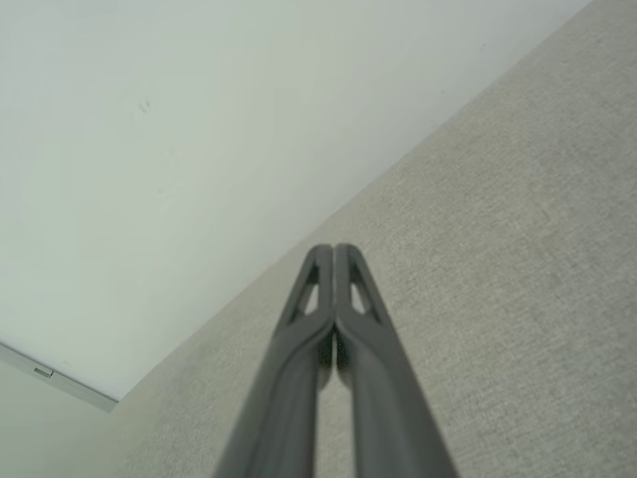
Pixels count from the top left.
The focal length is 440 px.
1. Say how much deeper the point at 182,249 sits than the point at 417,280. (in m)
0.471 m.
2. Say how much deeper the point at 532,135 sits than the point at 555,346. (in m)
0.102 m.
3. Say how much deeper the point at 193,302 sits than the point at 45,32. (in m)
0.247 m.
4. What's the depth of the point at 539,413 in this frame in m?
0.181 m.
